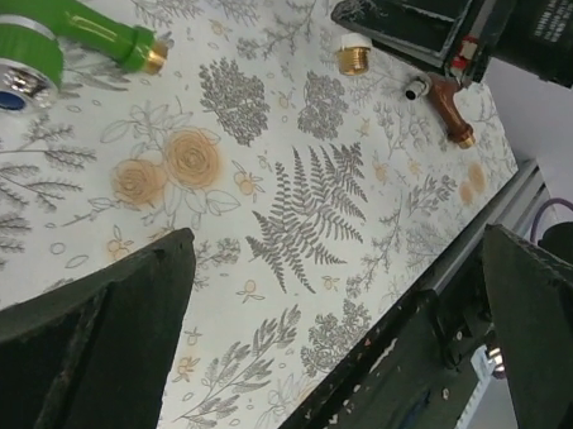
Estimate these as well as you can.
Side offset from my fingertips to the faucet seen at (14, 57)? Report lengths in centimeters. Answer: 13.9 centimetres to the left
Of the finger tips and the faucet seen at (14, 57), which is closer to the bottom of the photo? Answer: The finger tips
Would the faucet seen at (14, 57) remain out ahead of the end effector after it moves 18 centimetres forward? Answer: No
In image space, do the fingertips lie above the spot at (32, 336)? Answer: Yes
